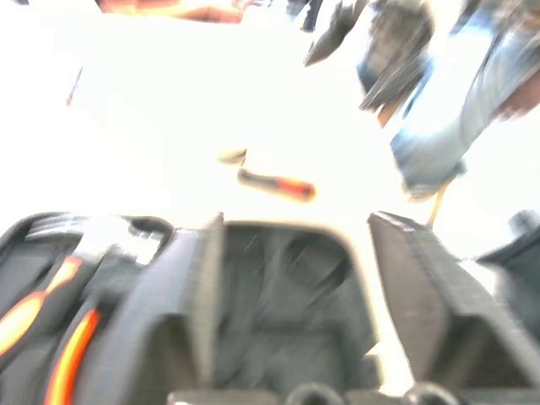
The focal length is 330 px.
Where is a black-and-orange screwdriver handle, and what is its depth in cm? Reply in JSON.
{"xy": [38, 314], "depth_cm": 21.4}
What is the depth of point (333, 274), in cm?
26.8
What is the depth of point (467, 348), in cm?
9.4
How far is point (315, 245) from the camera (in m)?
0.283
